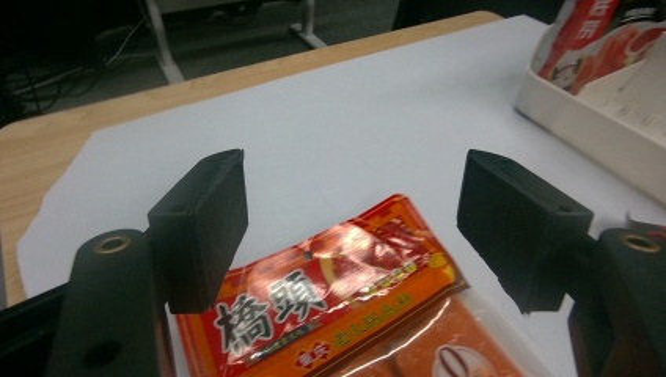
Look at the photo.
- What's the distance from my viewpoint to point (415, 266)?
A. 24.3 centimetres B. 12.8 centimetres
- A.
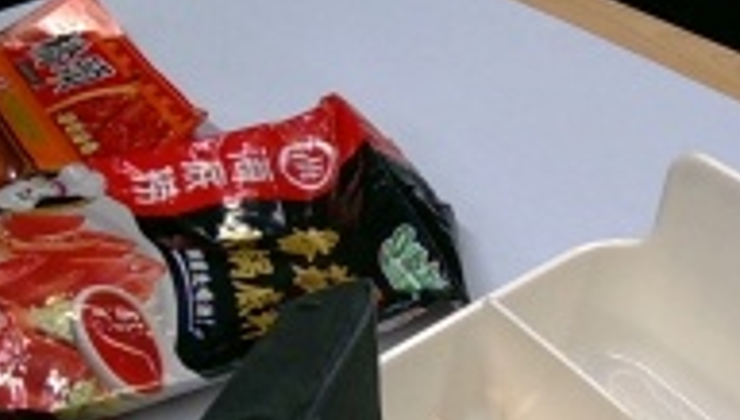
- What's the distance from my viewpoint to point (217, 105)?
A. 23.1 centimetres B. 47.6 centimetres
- B.
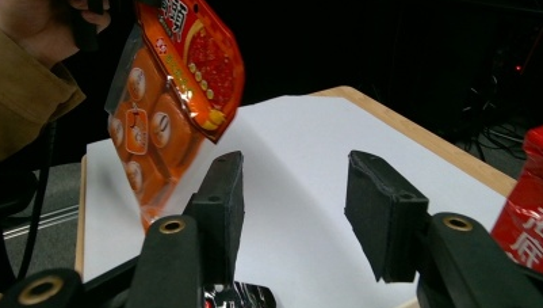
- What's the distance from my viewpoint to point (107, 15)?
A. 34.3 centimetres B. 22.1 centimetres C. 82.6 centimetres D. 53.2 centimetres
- A.
